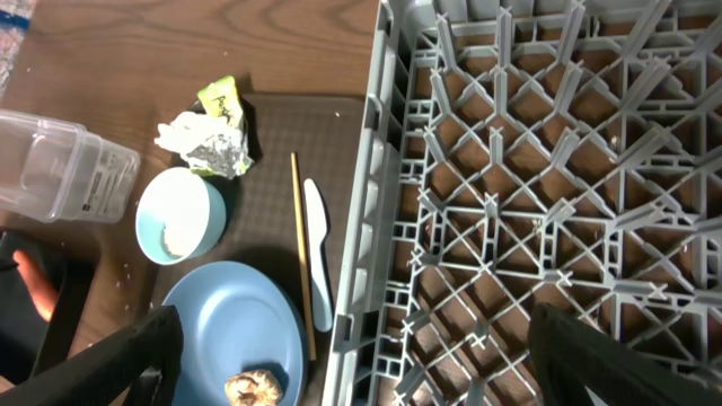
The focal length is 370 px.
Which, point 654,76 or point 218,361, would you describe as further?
point 218,361

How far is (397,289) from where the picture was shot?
368 millimetres

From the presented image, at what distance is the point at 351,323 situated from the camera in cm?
31.4

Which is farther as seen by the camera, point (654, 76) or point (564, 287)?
point (564, 287)

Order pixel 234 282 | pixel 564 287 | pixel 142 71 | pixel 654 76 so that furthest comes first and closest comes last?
pixel 142 71 > pixel 234 282 > pixel 564 287 > pixel 654 76

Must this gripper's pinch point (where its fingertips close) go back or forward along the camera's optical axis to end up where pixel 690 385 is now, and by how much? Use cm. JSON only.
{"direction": "back", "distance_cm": 3.8}

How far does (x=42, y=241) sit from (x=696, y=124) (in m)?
0.87

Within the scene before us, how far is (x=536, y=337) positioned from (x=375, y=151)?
0.845 feet

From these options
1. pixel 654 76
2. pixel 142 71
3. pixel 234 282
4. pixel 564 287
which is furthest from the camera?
pixel 142 71

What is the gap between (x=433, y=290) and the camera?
14.37 inches

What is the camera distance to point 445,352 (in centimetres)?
34.7

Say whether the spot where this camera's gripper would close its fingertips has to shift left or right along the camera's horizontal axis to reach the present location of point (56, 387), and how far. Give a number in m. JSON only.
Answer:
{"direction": "left", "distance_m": 0.050}

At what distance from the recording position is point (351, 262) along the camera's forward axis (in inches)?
11.96

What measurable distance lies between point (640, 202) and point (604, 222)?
3.5cm

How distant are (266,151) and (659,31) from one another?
426mm

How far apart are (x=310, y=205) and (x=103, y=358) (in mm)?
359

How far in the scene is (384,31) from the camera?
1.101 feet

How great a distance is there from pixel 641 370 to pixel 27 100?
0.97 metres

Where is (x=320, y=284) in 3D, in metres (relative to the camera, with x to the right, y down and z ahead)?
(-0.040, 0.092, 0.404)

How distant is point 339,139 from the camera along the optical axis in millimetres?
436

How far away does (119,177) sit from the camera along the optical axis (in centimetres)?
52.1

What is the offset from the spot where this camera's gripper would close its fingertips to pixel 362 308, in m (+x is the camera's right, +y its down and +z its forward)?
(0.005, 0.062, 0.235)

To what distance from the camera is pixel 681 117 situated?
1.014 feet

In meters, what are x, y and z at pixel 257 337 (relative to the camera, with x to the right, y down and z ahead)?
(-0.115, 0.158, 0.423)

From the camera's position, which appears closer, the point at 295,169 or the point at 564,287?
the point at 564,287

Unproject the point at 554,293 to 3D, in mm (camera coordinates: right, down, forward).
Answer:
(176, 83, 326)

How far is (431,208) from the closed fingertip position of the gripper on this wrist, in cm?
27.1
